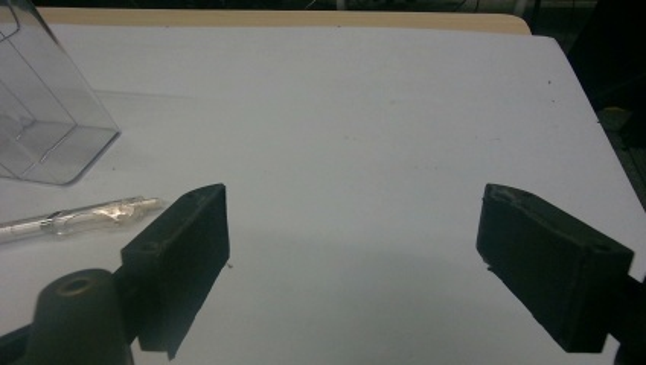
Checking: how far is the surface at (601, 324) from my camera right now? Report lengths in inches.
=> 2.6
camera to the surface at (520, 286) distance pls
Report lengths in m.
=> 0.082
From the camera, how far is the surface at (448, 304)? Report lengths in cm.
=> 15.1
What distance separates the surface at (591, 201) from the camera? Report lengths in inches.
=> 7.1
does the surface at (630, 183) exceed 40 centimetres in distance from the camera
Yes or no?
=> No
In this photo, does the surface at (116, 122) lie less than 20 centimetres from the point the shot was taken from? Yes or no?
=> No
